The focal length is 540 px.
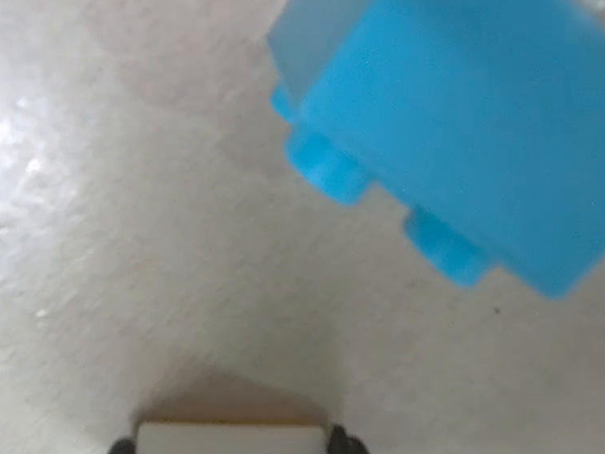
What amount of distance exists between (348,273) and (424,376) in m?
0.025

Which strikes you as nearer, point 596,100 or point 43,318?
point 596,100

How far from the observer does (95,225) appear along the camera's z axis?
80mm

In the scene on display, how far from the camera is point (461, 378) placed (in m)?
0.104

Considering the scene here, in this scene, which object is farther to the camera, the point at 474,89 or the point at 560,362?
the point at 560,362

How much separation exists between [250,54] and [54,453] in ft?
0.250

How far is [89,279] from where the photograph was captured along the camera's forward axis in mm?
84

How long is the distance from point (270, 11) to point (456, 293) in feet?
0.174

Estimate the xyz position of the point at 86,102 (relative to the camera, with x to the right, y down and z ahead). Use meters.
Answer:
(-0.030, -0.016, 0.071)

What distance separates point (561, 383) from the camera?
0.107 metres

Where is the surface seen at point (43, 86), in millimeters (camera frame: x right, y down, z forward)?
(-36, -18, 70)

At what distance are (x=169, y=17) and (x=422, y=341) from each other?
6.5 centimetres

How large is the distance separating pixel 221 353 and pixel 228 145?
0.115 feet

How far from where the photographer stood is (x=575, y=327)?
0.102 m

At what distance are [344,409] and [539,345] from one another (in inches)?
1.39

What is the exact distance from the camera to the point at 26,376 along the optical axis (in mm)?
90

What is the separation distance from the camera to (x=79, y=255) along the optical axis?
0.082m

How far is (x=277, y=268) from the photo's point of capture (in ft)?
0.289

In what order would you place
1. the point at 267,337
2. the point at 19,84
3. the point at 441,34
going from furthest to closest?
the point at 267,337, the point at 19,84, the point at 441,34

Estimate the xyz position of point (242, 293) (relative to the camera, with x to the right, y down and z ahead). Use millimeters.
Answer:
(-10, 10, 89)

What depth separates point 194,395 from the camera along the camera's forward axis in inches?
3.80

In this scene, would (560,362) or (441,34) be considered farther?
(560,362)

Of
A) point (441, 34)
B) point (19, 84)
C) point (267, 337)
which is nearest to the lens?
point (441, 34)
